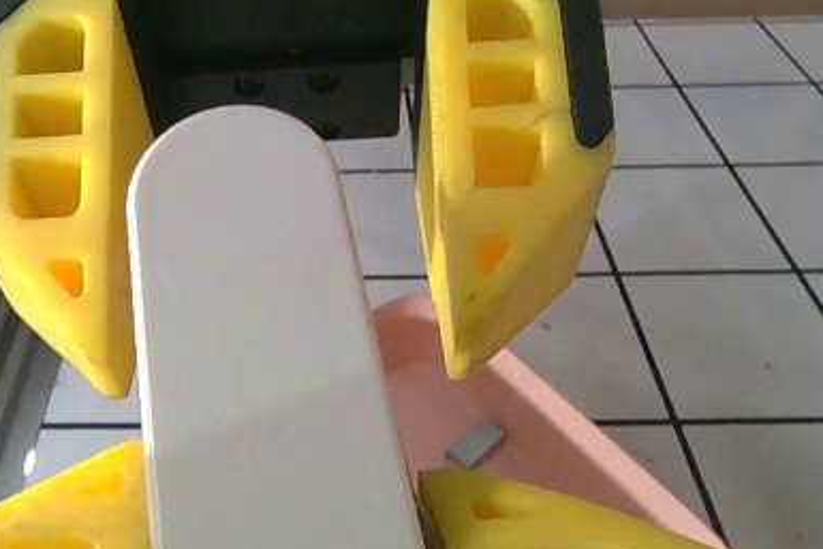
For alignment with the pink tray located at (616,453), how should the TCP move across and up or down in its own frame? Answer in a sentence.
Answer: Move 12.4 cm to the right and 16.7 cm down.
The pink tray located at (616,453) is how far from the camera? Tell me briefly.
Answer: About 33.1 cm.
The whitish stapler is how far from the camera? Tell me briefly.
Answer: About 7.4 cm.
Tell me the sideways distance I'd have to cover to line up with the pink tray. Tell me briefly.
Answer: Looks like 12.4 cm to the right.
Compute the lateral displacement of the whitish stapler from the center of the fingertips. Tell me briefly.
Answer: 0.4 cm to the left.
